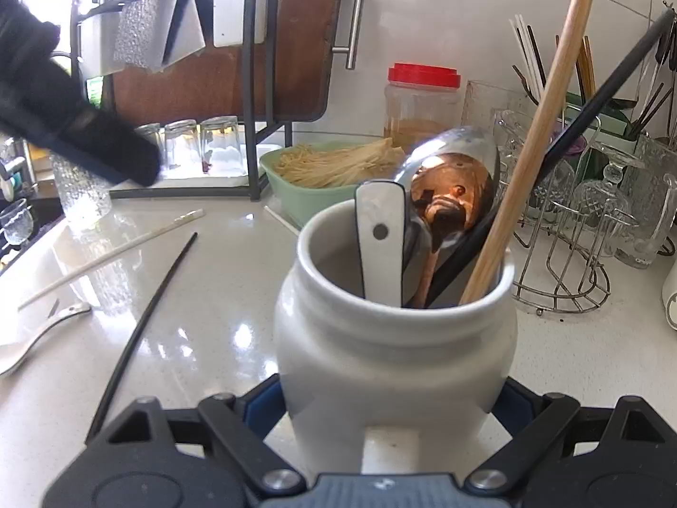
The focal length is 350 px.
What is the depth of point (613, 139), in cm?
34.1
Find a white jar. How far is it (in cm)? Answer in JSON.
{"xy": [360, 365], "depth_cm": 8.0}
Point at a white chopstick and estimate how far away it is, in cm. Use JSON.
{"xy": [194, 214], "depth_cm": 35.2}
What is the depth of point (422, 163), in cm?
12.3
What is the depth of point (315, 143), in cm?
38.4
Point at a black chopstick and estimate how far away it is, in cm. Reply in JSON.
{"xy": [585, 118], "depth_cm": 9.3}
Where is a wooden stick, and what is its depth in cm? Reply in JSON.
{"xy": [529, 161], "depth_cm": 8.5}
